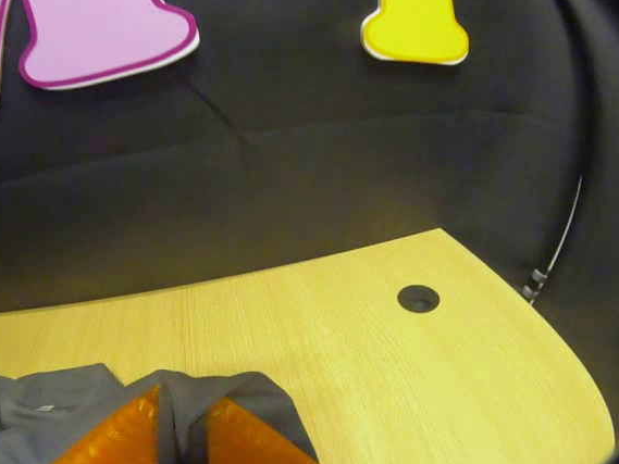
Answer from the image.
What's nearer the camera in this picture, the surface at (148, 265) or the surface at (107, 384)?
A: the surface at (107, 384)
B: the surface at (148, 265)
A
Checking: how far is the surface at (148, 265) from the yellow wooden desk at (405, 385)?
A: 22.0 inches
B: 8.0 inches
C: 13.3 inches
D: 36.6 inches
C
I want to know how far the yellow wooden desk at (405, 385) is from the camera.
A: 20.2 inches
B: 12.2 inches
B
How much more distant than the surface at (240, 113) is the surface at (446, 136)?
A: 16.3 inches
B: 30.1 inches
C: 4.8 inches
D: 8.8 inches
C
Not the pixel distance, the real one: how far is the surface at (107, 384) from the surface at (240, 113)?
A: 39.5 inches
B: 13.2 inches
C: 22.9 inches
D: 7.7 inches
B
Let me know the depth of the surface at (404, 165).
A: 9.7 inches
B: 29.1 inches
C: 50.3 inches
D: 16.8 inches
D
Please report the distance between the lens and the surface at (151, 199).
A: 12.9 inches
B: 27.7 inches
A
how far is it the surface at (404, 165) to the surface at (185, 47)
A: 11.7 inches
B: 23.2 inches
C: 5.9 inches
A
